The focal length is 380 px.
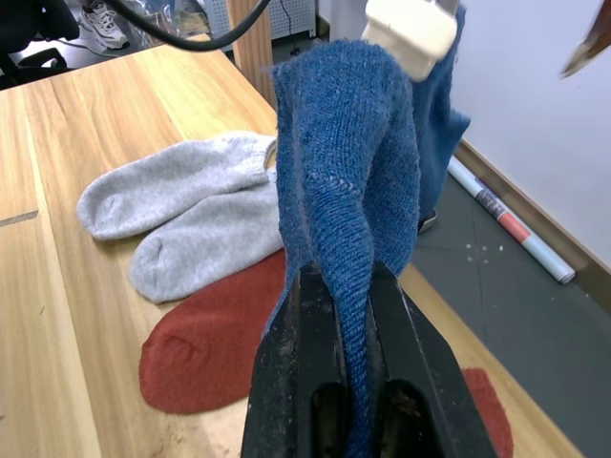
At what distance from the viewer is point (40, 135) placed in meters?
0.409

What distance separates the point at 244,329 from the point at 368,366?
0.208 meters

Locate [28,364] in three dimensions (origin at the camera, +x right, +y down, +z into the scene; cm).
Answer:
(-19.4, 9.7, 25.7)

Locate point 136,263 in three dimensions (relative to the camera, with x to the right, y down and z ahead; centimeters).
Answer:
(-12.8, 2.9, 28.1)

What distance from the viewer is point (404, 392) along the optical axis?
5.8 centimetres

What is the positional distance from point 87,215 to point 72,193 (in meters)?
0.062

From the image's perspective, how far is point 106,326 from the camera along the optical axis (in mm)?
269

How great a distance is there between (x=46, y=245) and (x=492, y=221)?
1163 mm

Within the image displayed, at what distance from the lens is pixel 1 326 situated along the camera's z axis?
27.4cm

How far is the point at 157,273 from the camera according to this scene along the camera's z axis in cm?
27.8

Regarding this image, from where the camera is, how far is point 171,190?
0.339 metres

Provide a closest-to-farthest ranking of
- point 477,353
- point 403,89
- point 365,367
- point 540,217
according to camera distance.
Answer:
point 365,367, point 403,89, point 477,353, point 540,217

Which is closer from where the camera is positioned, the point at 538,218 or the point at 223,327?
the point at 223,327

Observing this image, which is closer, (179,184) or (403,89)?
(403,89)

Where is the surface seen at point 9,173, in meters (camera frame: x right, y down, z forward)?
(-0.301, -0.054, 0.373)

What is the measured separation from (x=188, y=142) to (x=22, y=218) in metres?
0.165

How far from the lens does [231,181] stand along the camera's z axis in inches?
13.12

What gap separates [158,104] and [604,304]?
3.779ft

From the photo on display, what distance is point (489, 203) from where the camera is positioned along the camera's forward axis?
1159mm

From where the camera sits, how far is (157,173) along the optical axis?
0.344 m

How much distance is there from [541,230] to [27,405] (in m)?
1.207

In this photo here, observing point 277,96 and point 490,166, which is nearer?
point 277,96

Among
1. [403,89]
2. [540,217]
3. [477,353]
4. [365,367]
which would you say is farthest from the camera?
[540,217]
